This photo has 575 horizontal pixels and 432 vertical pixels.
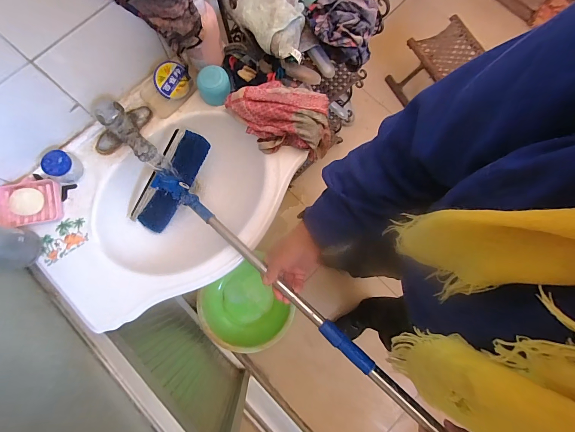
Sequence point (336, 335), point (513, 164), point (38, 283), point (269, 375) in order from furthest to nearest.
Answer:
point (269, 375) > point (38, 283) > point (336, 335) > point (513, 164)

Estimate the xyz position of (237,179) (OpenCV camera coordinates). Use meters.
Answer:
(-0.118, -0.084, 0.701)

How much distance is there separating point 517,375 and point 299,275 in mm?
383

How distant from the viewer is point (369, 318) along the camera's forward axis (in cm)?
118.5

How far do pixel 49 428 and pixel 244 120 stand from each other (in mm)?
570

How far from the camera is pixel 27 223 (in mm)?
551

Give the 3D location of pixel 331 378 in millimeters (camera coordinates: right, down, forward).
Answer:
(168, 628, 1223)

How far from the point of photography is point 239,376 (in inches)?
43.91

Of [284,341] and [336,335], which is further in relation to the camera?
[284,341]

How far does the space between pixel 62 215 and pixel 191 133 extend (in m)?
0.297

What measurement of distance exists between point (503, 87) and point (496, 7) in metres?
2.021

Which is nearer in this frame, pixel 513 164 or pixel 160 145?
pixel 513 164

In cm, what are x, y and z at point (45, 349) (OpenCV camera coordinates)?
(-40.0, 21.9, 49.1)

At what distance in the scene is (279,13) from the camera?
1.905 ft

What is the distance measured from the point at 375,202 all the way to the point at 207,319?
0.962 m

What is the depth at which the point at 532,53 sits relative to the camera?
21.7 centimetres

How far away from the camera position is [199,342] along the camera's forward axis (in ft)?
3.536

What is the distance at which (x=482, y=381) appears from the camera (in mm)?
193

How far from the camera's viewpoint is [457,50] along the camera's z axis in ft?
4.072

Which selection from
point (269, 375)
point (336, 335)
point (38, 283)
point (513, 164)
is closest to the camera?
point (513, 164)

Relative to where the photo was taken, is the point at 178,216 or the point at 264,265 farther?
the point at 178,216

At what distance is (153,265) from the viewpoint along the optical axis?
1.953 feet

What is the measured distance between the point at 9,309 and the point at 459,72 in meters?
0.714
